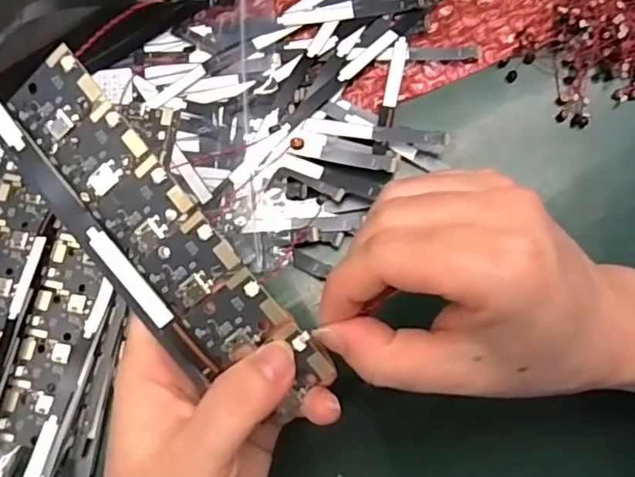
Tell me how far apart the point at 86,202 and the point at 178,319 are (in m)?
0.05

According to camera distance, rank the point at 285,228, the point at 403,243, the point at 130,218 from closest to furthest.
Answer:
the point at 403,243, the point at 130,218, the point at 285,228

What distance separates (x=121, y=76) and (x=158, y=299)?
0.15 m

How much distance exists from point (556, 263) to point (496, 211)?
20 mm

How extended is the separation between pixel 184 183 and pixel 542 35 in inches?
7.57

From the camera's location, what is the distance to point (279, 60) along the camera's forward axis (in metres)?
0.28

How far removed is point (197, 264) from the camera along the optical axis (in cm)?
17.9

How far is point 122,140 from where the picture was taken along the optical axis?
0.577ft

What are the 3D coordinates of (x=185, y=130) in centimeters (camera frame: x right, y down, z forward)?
(-6.5, -5.3, 27.8)

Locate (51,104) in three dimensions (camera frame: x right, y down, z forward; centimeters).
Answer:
(-8.5, -4.3, 17.9)

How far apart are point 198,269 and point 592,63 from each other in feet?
0.72

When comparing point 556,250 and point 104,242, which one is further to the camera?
point 104,242

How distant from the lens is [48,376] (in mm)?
256

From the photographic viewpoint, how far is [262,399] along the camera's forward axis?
6.65 inches

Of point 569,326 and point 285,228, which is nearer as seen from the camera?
point 569,326

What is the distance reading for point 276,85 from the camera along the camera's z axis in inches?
10.89

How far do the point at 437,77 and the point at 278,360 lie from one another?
17.5cm

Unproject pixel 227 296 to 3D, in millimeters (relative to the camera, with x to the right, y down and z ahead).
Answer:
(-28, 18, 180)

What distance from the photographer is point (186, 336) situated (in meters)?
0.18

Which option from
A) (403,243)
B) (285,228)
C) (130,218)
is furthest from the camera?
(285,228)

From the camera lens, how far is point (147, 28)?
0.28 metres

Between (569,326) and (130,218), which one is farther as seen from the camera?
(130,218)

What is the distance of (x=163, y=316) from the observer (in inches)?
7.14
